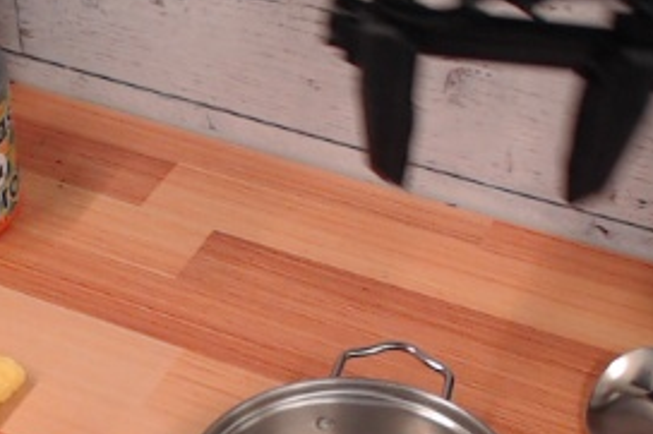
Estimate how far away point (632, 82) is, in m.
0.39
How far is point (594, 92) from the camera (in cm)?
40.0
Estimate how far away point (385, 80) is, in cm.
40.1
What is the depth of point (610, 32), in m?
0.39
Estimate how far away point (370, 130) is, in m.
0.41
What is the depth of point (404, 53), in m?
0.39
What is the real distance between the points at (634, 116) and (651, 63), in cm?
1.7
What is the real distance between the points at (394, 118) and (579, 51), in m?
0.05
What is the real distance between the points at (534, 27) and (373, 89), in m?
0.05
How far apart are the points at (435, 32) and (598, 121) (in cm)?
5.1
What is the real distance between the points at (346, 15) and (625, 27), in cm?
7.4
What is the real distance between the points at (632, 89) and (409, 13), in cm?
6.4
